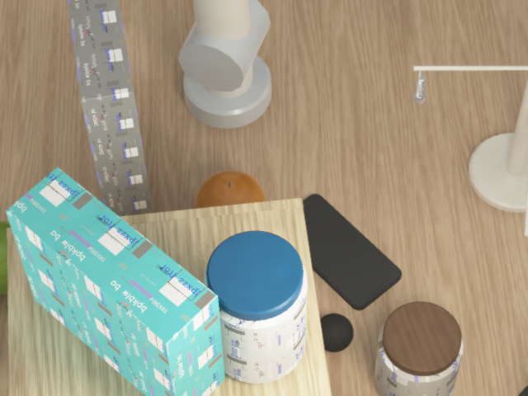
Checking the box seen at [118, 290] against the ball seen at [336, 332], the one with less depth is the box.
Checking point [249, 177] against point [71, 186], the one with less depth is point [71, 186].
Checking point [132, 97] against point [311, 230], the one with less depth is point [132, 97].
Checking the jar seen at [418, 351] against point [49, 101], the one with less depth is the jar seen at [418, 351].
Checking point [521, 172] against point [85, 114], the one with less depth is point [85, 114].
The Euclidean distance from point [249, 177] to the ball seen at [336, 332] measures 0.2 m.
